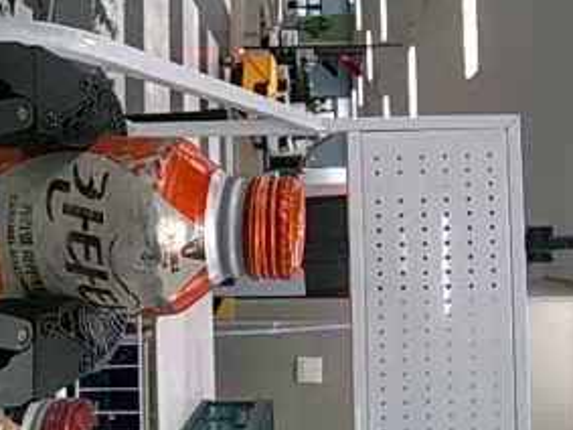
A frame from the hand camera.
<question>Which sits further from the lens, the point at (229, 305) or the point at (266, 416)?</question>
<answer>The point at (229, 305)</answer>
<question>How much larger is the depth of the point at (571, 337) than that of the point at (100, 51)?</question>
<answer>6 ft</answer>
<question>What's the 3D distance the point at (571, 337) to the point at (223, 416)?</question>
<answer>5 ft</answer>
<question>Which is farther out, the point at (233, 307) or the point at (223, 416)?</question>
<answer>The point at (233, 307)</answer>
